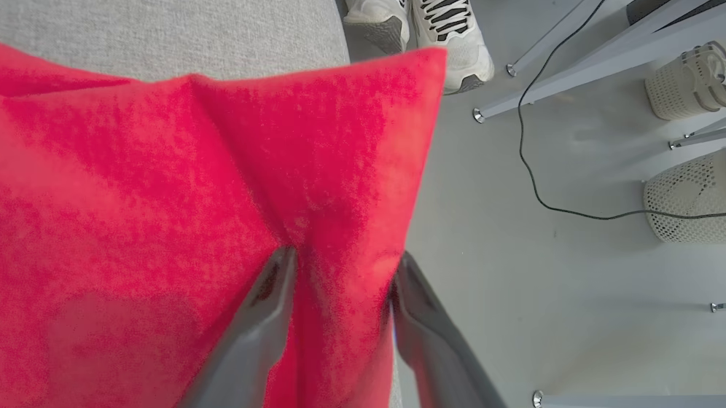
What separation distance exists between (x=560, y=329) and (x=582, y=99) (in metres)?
0.730

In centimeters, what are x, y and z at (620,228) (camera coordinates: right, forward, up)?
(78.0, 114.8, -7.6)

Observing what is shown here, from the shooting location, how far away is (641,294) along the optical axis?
1.125m

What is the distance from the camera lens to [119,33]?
16.4 centimetres

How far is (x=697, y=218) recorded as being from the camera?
3.619ft

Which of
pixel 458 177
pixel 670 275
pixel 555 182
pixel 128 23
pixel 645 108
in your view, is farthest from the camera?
pixel 645 108

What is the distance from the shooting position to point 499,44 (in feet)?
3.456

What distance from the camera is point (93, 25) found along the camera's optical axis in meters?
0.158

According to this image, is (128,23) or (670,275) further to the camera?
(670,275)

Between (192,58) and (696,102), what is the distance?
1.608 metres

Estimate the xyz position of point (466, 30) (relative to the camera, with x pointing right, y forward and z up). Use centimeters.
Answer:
(22.8, 83.7, 38.3)

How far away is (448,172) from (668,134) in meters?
1.130

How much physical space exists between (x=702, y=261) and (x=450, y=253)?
117.5cm

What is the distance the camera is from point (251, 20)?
217 millimetres

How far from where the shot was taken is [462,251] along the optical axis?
2.728 feet

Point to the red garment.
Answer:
(81, 218)

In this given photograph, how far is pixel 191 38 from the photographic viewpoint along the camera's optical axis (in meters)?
0.188

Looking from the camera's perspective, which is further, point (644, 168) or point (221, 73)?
point (644, 168)
